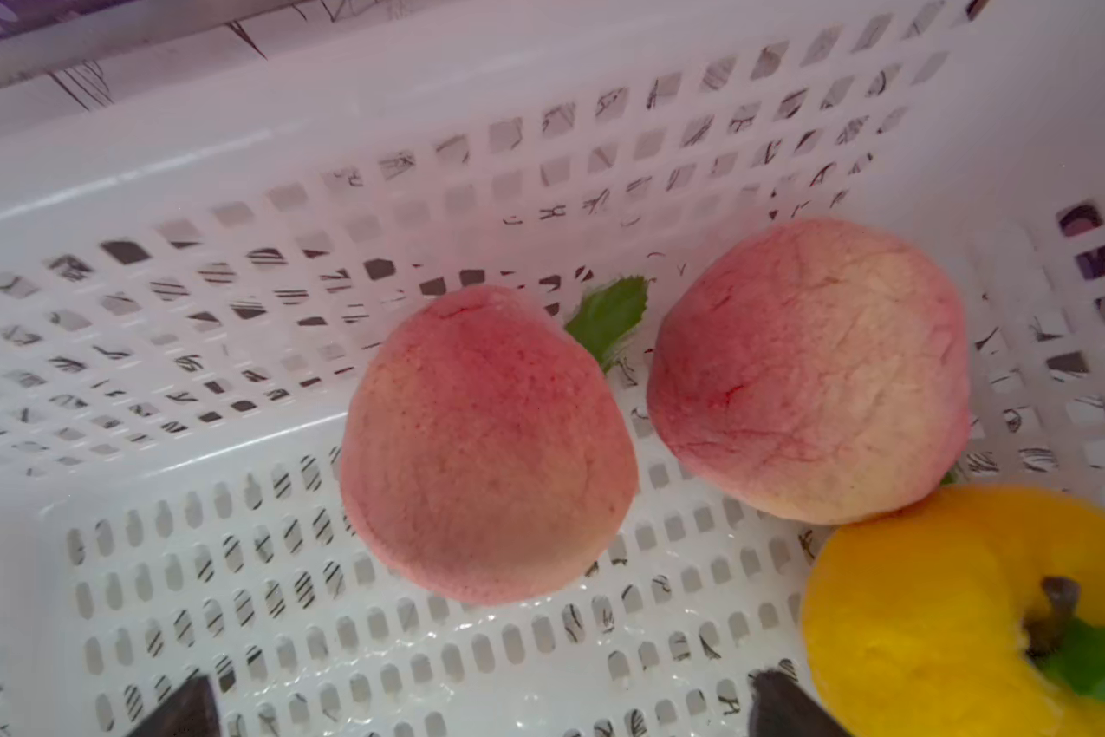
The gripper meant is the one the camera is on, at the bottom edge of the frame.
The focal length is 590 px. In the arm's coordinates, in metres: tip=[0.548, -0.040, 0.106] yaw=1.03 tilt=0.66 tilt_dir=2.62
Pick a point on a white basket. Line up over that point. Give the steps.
White basket: pixel (295, 164)
Where the gripper would land: (490, 612)
Error right in the image ~ -0.033 m
Error up in the image ~ 0.085 m
Image right, in the arm's axes = (cos(yaw), sin(yaw)) = (cos(1.03), sin(1.03)) = (0.515, 0.857)
Image up, in the arm's axes = (-sin(yaw), cos(yaw)) = (-0.857, 0.515)
Move = error right * image right + error up * image up = -0.033 * (0.515, 0.857) + 0.085 * (-0.857, 0.515) = (-0.090, 0.015) m
Target = tip + move = (0.548, -0.040) + (-0.090, 0.015) = (0.458, -0.025) m
Distance to move = sqrt((-0.090)**2 + 0.015**2) = 0.091 m
Lined up to begin with (within 0.02 m)? 0.091 >= 0.02, so no
